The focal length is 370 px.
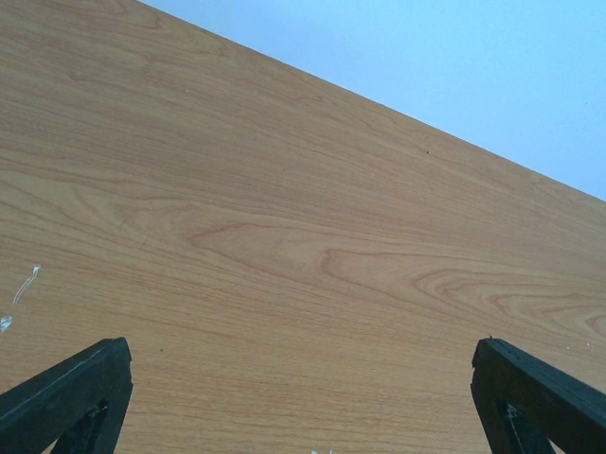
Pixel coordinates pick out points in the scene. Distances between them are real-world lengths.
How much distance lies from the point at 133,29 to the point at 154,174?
0.145 meters

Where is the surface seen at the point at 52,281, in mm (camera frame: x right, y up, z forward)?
(-151, -32, 225)

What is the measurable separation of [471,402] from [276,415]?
6.82 inches

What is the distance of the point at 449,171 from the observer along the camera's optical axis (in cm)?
41.5

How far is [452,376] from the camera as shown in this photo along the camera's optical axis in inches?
12.28

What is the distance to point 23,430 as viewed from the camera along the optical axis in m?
0.060

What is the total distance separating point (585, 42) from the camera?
1.128 ft

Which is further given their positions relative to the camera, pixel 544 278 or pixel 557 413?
pixel 544 278

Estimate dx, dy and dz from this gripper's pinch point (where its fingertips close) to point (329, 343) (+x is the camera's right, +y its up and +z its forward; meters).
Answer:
(0.022, -0.052, 0.185)

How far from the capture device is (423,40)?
0.352m

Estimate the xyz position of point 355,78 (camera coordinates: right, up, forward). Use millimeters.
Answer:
(60, 159, 391)

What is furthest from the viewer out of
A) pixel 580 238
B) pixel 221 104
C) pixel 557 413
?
pixel 580 238

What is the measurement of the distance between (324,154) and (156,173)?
0.153m

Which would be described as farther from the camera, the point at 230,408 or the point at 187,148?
the point at 187,148

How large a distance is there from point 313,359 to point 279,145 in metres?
0.185

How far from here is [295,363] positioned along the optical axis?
0.264m

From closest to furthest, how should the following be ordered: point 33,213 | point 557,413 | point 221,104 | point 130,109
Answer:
1. point 557,413
2. point 33,213
3. point 130,109
4. point 221,104

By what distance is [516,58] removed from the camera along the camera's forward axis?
0.361 metres

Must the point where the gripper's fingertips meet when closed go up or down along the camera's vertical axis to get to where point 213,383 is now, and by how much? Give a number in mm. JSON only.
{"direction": "down", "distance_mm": 66}

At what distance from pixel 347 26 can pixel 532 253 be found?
0.319 meters

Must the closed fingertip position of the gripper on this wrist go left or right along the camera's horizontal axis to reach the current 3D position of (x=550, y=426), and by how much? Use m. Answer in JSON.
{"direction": "right", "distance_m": 0.045}

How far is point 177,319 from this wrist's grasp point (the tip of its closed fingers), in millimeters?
172

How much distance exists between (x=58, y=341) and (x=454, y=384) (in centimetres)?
29.6

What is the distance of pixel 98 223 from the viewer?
248 mm

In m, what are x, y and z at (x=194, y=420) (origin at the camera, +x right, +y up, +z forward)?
(-0.064, -0.118, 0.226)

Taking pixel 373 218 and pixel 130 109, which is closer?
pixel 130 109

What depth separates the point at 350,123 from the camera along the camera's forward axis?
38.1 centimetres
